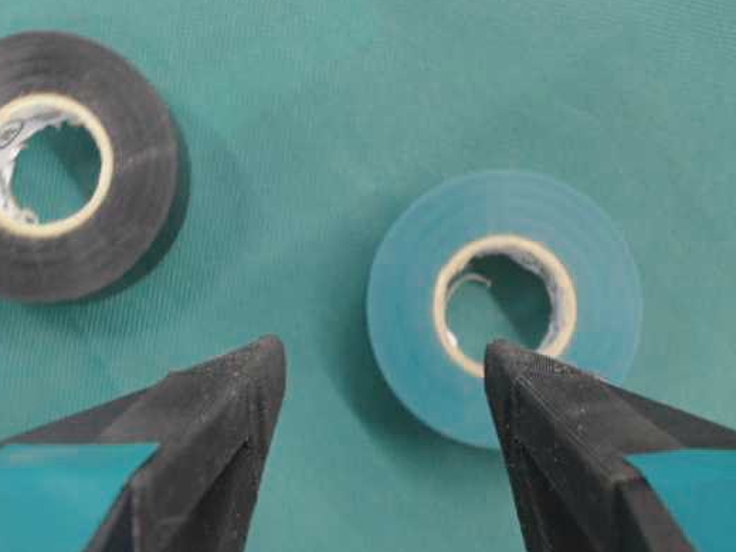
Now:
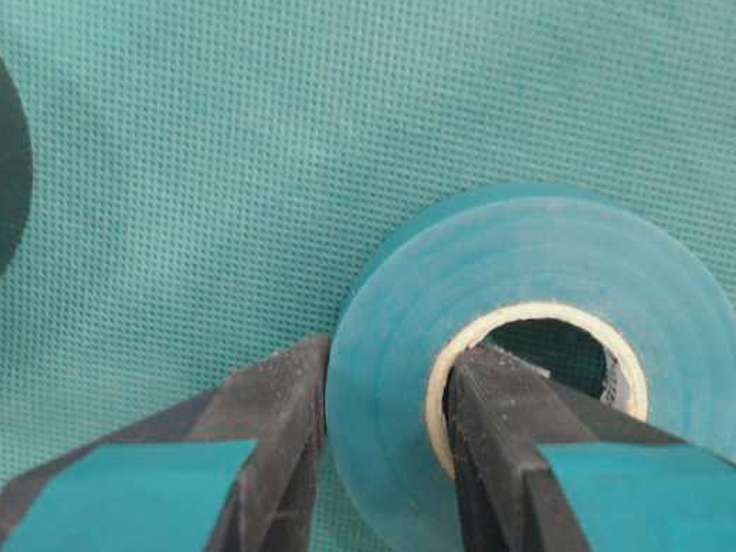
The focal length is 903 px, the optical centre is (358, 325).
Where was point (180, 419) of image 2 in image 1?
on the gripper
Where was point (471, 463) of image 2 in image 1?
on the gripper
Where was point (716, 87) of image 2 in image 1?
[621, 152]
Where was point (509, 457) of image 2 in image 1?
on the gripper
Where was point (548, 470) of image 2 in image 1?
on the gripper
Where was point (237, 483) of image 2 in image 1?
on the gripper
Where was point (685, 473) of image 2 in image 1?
on the gripper
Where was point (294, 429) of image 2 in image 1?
on the gripper
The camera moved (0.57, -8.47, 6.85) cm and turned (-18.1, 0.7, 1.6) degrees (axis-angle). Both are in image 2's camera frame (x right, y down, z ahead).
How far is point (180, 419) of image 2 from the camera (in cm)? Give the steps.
Match in image 1: it moves with the camera, so can't triangulate
Depth by eye ≈ 11.4 cm
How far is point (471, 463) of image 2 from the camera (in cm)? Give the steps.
Match in image 1: it moves with the camera, so can't triangulate
Depth by eye ≈ 12.6 cm
